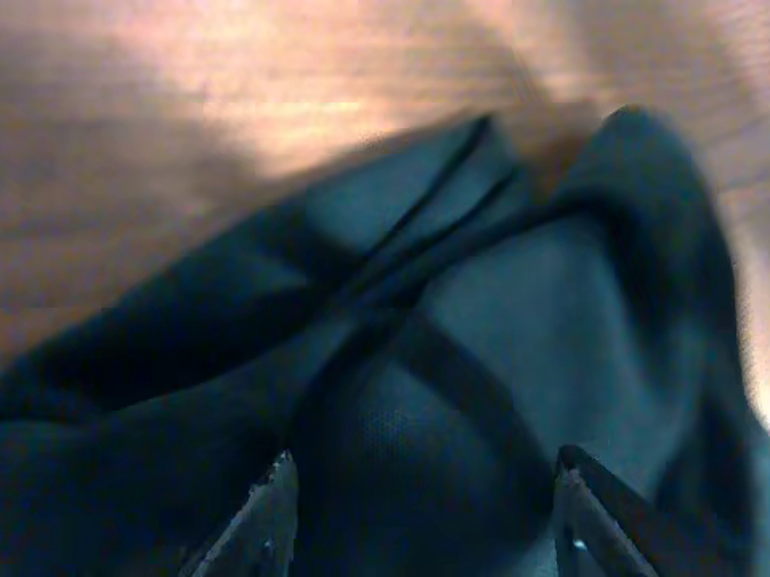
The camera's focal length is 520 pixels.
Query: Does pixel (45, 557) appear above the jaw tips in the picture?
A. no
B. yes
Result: A.
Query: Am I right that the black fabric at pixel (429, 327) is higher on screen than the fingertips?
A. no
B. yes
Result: B.
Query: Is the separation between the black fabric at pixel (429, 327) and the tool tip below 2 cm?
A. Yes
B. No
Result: B.
